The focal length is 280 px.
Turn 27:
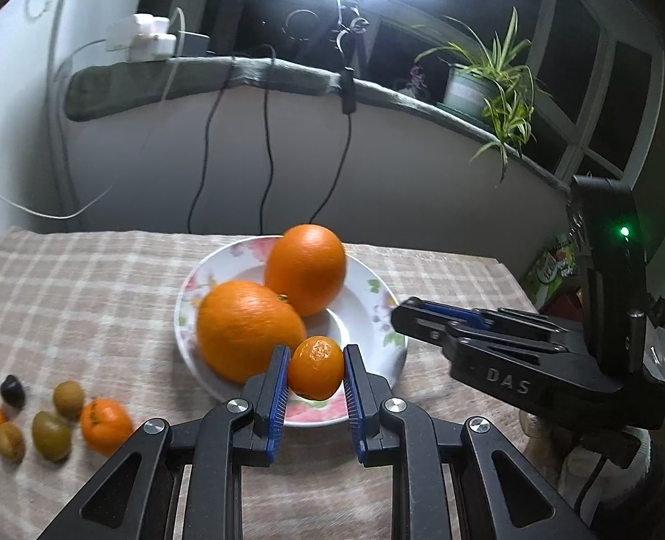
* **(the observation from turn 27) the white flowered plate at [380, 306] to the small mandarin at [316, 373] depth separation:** 13.5 cm
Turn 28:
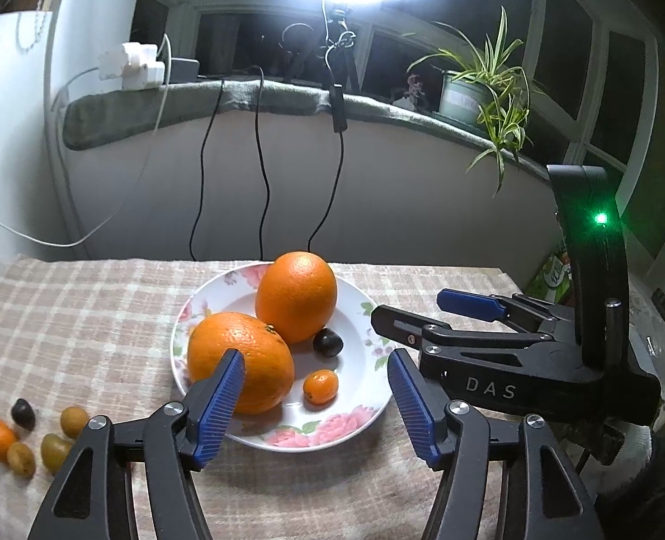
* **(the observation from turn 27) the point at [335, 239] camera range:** 22.1 cm
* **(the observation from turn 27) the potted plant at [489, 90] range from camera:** 38.3 cm
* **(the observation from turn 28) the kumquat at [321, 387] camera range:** 18.6 cm
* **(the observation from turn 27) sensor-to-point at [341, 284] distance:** 22.4 cm
